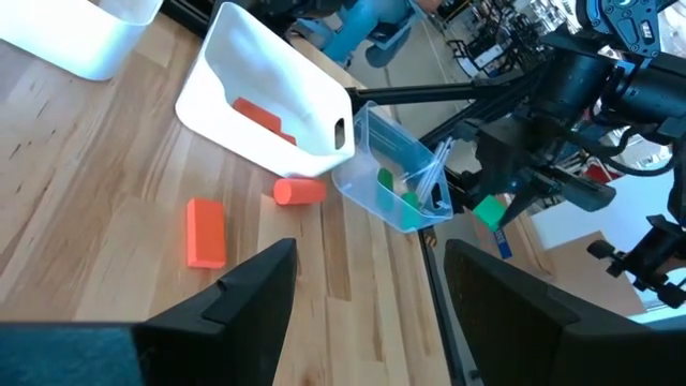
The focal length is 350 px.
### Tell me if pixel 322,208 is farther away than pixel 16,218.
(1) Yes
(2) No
(1)

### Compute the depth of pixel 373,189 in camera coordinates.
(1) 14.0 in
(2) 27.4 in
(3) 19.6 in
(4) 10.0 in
(3)

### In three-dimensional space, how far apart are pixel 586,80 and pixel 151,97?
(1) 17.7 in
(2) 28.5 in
(1)

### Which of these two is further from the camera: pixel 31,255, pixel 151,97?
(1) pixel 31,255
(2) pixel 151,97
(2)

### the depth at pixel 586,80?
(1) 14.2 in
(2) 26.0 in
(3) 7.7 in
(1)

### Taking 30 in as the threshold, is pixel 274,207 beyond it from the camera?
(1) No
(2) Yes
(1)

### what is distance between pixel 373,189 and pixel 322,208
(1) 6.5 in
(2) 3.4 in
(2)

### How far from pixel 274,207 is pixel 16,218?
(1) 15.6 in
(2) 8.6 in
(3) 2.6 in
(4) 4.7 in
(2)

